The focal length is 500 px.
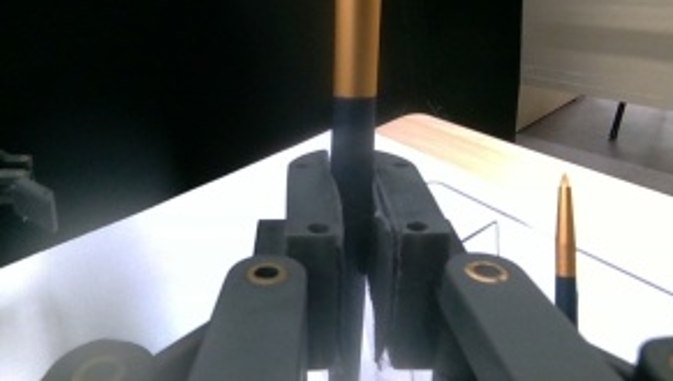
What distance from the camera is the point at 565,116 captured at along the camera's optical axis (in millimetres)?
1965

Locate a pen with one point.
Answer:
(355,61)

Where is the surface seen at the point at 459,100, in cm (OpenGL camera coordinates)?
(34.8, 26.0, -145.0)

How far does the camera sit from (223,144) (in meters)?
1.37

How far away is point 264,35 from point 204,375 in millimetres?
1387

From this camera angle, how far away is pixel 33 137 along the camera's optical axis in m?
1.09

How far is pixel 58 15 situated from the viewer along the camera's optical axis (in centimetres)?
105.1

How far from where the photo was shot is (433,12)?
54.44 inches

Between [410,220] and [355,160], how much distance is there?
15mm

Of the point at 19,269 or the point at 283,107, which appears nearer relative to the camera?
the point at 19,269

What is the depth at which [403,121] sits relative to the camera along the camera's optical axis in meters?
0.63

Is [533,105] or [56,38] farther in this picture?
[533,105]

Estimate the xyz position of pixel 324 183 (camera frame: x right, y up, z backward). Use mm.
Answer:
(-2, 1, -82)

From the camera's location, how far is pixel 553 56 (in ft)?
5.14

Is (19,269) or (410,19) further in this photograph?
(410,19)

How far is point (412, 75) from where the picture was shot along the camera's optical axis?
1533 millimetres

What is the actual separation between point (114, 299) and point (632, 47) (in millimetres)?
1440

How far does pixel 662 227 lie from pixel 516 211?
99mm
